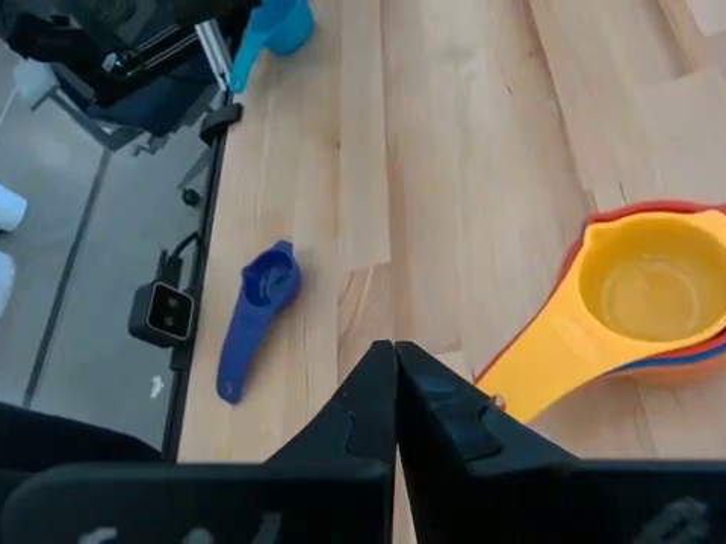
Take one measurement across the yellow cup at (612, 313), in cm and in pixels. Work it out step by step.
Real span ≈ 5.9 cm
Endpoints: (582, 246), (634, 360)
Apparent span = √((634 - 582)² + (360 - 246)²) = 125 px
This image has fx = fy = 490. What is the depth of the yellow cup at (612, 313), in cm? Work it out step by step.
Distance from the camera = focal length · real span / apparent span = 490 · 5.9 / 125 = 23.1 cm
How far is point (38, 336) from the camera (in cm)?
217.6
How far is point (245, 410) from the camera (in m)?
0.379
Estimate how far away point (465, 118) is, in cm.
39.2
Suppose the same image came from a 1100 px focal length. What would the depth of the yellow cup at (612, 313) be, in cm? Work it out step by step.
Distance from the camera = focal length · real span / apparent span = 1100 · 5.9 / 125 = 51.9 cm
